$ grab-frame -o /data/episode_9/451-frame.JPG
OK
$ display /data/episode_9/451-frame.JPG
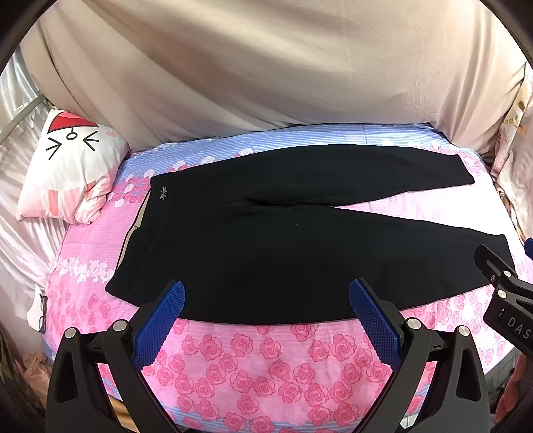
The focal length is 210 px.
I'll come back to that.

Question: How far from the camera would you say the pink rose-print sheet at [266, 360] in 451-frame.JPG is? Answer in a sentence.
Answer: The depth is 10 inches.

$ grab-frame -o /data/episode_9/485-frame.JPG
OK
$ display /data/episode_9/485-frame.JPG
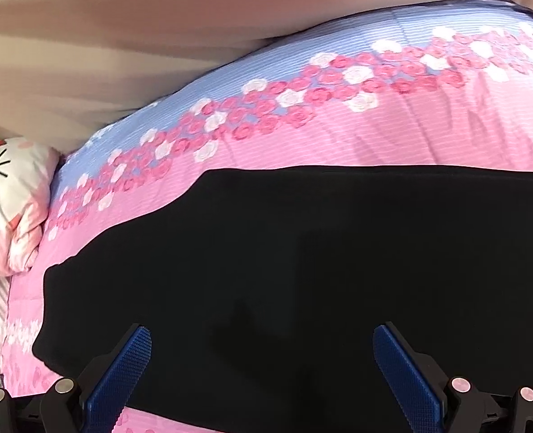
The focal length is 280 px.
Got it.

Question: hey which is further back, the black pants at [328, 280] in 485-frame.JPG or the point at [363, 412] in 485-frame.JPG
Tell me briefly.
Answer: Probably the black pants at [328, 280] in 485-frame.JPG.

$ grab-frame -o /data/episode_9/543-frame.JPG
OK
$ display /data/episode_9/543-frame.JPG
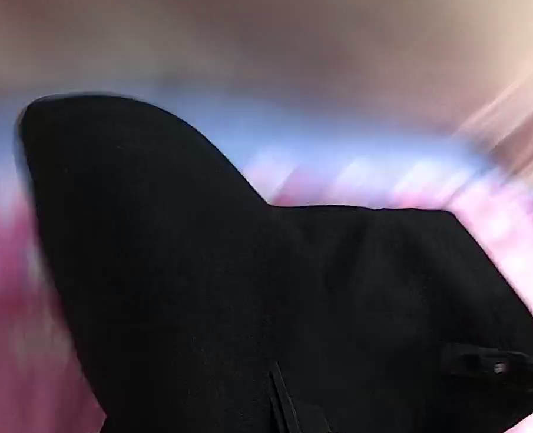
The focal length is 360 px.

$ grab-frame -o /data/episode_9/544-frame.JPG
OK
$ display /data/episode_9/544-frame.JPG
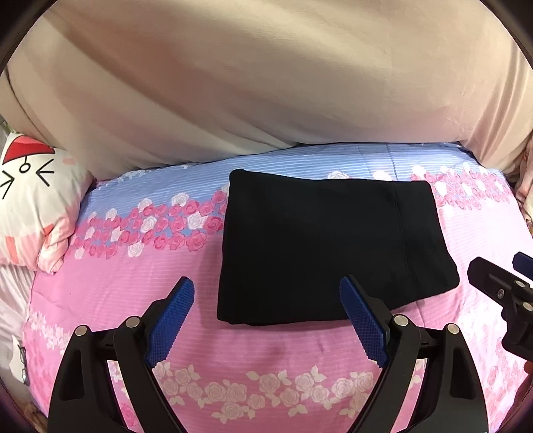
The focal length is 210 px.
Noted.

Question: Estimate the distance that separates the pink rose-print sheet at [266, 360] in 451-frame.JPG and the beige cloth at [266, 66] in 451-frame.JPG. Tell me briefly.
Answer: Just about 20 inches.

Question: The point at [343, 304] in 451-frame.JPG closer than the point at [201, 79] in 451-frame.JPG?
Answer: yes

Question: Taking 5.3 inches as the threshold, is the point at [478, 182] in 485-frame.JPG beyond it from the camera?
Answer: yes

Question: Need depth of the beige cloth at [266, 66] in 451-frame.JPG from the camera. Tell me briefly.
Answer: 13 inches from the camera.

